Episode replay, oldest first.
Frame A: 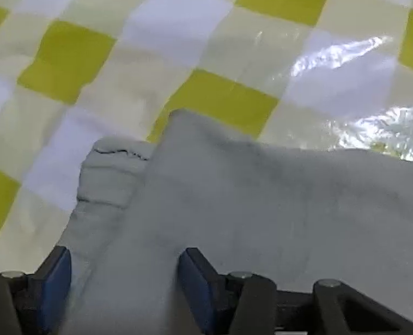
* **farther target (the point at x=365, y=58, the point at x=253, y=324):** the point at x=365, y=58
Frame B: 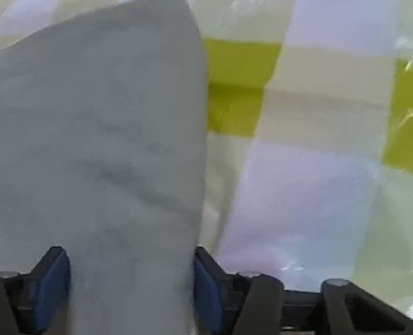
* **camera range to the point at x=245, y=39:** 0.196 m
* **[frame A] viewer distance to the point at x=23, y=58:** 0.261 m
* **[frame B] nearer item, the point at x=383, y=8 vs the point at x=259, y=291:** the point at x=259, y=291
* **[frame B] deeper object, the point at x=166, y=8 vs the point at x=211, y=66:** the point at x=211, y=66
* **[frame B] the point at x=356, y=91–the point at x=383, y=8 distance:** 0.054 m
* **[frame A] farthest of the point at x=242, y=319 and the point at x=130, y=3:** the point at x=130, y=3
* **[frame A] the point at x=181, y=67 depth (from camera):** 0.238 m
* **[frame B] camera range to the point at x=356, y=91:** 0.166 m
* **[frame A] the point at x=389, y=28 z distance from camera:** 0.232 m
